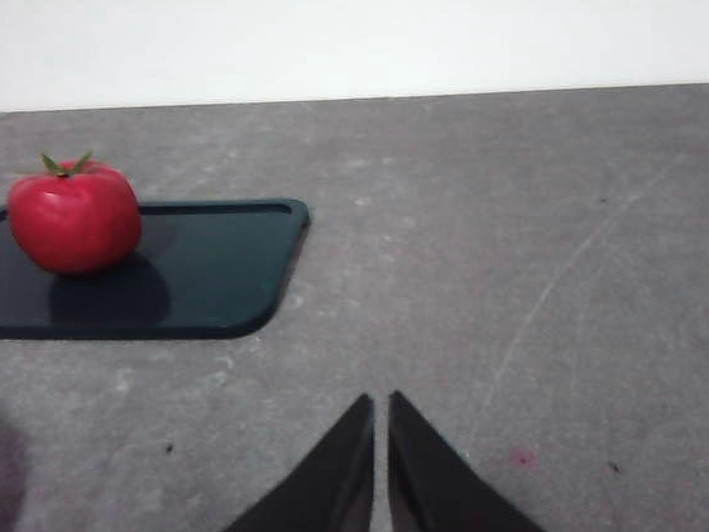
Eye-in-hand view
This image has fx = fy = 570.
Depth-wise, of pixel x=151, y=293 and pixel x=647, y=114, the nearer is pixel x=151, y=293.
Taking pixel x=348, y=235 as the reference, pixel x=454, y=6 is farther away by 21.4 centimetres.
Given pixel x=603, y=158 and pixel x=451, y=439, the farther one from the lens is pixel x=603, y=158.
The distance between the lens and pixel x=363, y=41 is 65.7 centimetres.
